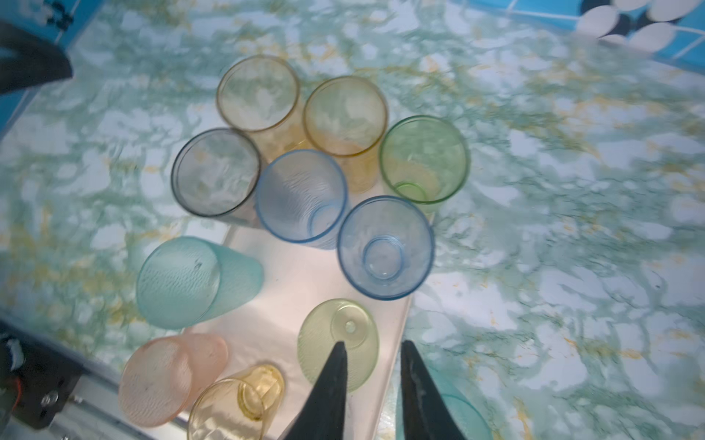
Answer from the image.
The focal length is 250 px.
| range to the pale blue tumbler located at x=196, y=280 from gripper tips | 8.2 inches |
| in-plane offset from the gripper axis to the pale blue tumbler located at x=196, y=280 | left: 6.3 inches, then down: 2.6 inches |
